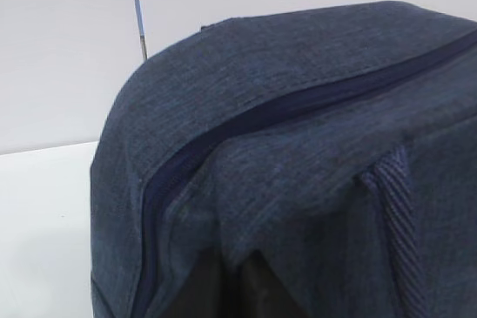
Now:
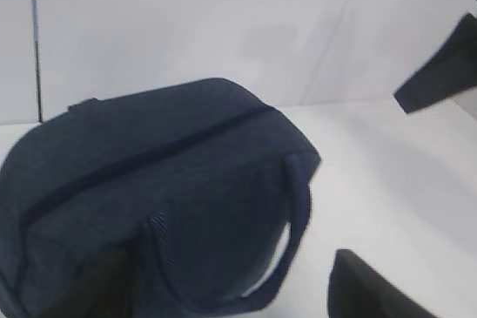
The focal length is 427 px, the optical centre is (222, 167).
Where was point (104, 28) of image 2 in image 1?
[214, 5]
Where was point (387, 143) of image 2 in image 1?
out of view
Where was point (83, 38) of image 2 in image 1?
[191, 21]
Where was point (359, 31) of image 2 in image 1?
out of view
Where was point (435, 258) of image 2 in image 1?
out of view
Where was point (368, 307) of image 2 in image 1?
on the gripper
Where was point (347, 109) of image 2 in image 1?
out of view
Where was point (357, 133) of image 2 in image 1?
out of view
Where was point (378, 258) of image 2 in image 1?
out of view
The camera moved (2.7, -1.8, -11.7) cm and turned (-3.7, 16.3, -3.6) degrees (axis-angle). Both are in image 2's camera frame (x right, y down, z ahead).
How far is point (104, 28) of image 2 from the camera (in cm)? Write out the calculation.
Match in image 1: (214, 5)
Lens distortion: small
With the camera's turn undone = (214, 5) rotated by (3.7, -16.3, 3.6) degrees = (99, -40)
Disparity in y = -40 - 28 = -68 px
Pixels from centre = -40 - 167 = -207 px
Depth = (focal length · move down - pixels from centre · move ahead) / disparity = (427 · (-1.8) - (-207) · (-11.7)) / (-68) = (-768.6 - 2421.9) / (-68) = -3190.5 / (-68) = 46.9 cm
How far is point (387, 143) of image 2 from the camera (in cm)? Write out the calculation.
Match in image 1: out of view, so can't triangulate
Estimated depth ≈ 66.2 cm
